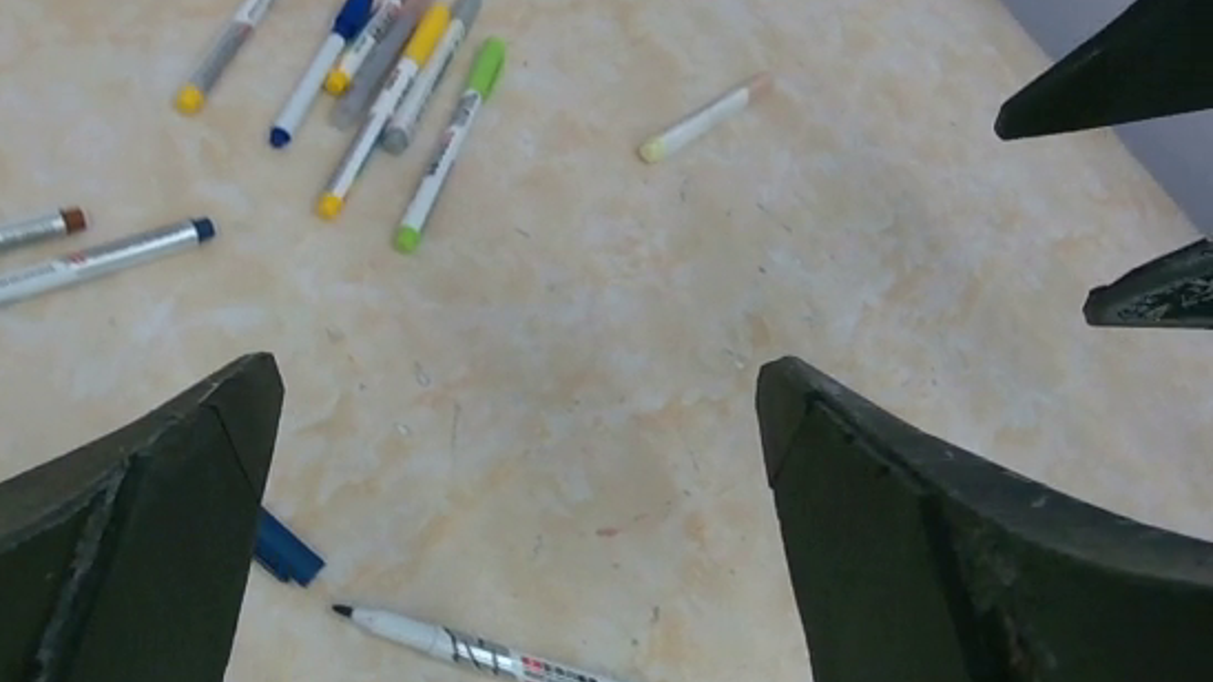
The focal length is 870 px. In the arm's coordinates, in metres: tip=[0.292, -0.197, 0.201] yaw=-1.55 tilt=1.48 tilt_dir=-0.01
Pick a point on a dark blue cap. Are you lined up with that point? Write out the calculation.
Dark blue cap: pixel (288, 550)
Spot straight below the gripper: (349, 617)
Offset right in the image ≈ -0.024 m
Offset up in the image ≈ 0.018 m
Image right, in the arm's axes = (cos(yaw), sin(yaw)) = (cos(-1.55), sin(-1.55)) = (0.021, -1.000)
Image up, in the arm's axes = (-sin(yaw), cos(yaw)) = (1.000, 0.021)
Move = offset right × image right + offset up × image up = -0.024 × (0.021, -1.000) + 0.018 × (1.000, 0.021) = (0.017, 0.024) m
Goal = tip + move = (0.292, -0.197) + (0.017, 0.024) = (0.309, -0.173) m
Distance to move = √(0.017² + 0.024²) = 0.029 m
Lined up (within 0.02 m)? 0.029 ≥ 0.02, so no
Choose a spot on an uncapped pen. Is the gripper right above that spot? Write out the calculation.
Uncapped pen: pixel (510, 663)
Spot straight below the gripper: (349, 617)
Offset right in the image ≈ 0.057 m
Offset up in the image ≈ -0.011 m
Image right, in the arm's axes = (cos(yaw), sin(yaw)) = (cos(-1.55), sin(-1.55)) = (0.021, -1.000)
Image up, in the arm's axes = (-sin(yaw), cos(yaw)) = (1.000, 0.021)
Move = offset right × image right + offset up × image up = 0.057 × (0.021, -1.000) + (-0.011) × (1.000, 0.021) = (-0.010, -0.057) m
Goal = tip + move = (0.292, -0.197) + (-0.010, -0.057) = (0.282, -0.254) m
Distance to move = √((-0.010)² + (-0.057)²) = 0.058 m
Lined up (within 0.02 m)? 0.058 ≥ 0.02, so no
